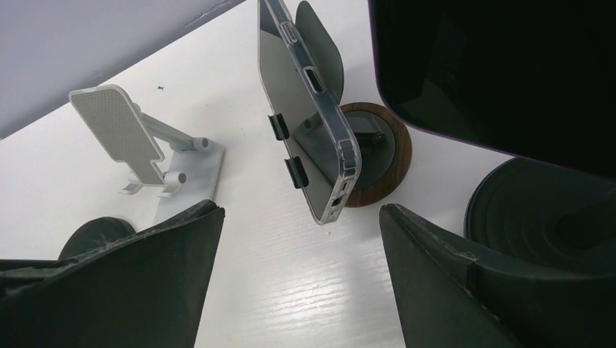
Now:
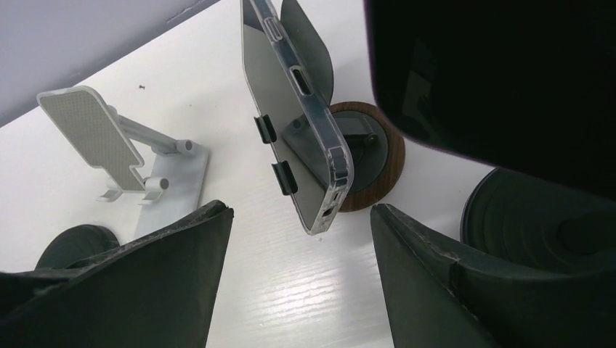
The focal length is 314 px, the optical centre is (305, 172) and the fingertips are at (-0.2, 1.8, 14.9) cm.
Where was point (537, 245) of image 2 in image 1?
[537, 240]
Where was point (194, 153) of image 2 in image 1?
[210, 150]
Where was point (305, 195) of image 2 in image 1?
[316, 188]
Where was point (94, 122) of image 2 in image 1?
[120, 118]
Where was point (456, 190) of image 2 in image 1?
[460, 187]
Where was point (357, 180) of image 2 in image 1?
[365, 176]
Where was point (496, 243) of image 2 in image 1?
[498, 239]
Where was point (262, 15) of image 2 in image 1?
[278, 20]
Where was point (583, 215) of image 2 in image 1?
[581, 211]
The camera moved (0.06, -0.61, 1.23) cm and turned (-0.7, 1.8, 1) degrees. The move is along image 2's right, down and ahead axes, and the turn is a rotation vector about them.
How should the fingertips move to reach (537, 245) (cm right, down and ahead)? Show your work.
Same point in image 1: (537, 240)
Lens distortion: small
Without the rotation = (537, 240) rotated by (0.7, -1.8, -1) degrees = (523, 231)
Parallax in x = 523 - 537 = -14 px
Pixels from centre = 523 - 305 = 218 px
Depth = (focal length * move right - pixels from centre * move ahead) / parallax = (314 * 0.06 - 218 * 1.23) / (-14) = (18.84 - 268.14) / (-14) = -249.3 / (-14) = 17.8 cm
Right of the camera ≈ 13.4 cm
Down from the camera ≈ 4.2 cm
From the fingertips = (right, down, depth) - fingertips = (13.4, 4.2, 17.8) - (-0.2, 1.8, 14.9) = (13.6, 2.4, 2.9) cm
Between the fingers? no
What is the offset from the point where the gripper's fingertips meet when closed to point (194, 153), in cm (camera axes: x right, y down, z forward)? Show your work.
Same point in image 1: (210, 150)
Lens distortion: small
Without the rotation = (210, 150) rotated by (0.7, -1.8, -1) degrees = (199, 148)
Parallax in x = 199 - 194 = 5 px, too small to triangulate
Depth ≈ 30.4 cm
Right of the camera = (x - centre x) * depth / focal length = (194 - 305) * 30.4 / 314 = -10.7 cm
Down from the camera = (y - centre y) * depth / focal length = (153 - 172) * 30.4 / 314 = -1.8 cm
From the fingertips = (right, down, depth) - fingertips = (-10.7, -1.8, 30.4) - (-0.2, 1.8, 14.9) = (-10.5, -3.6, 15.5) cm
Between the fingers? no
